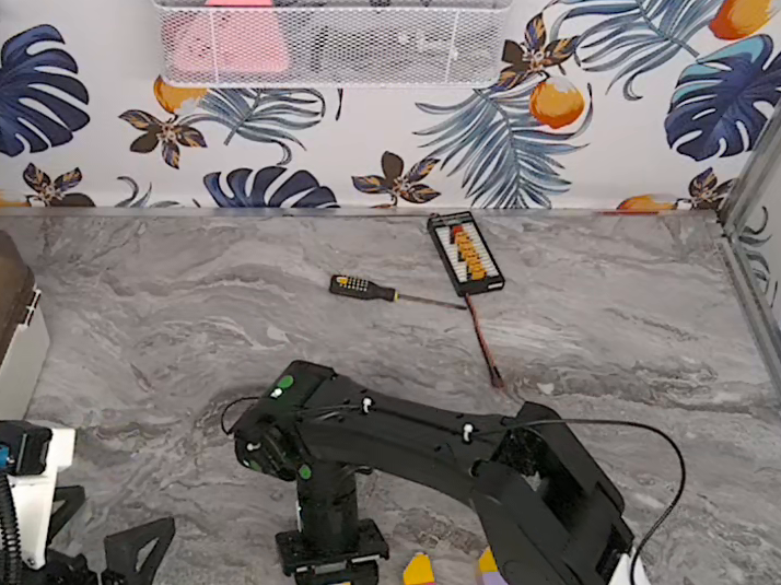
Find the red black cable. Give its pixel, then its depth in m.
(475, 314), 1.111 m
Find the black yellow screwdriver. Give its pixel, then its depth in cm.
(339, 282), 111.7 cm
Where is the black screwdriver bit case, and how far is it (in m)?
(473, 266), 1.148 m
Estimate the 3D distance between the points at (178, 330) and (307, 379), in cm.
41.4
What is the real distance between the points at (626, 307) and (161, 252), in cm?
66.1
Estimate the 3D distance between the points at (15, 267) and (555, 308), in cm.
70.6
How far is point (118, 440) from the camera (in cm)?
99.5
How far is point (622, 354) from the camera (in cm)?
107.9
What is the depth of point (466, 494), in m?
0.56
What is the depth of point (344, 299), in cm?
112.2
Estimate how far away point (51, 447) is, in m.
0.54
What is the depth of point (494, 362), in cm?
106.4
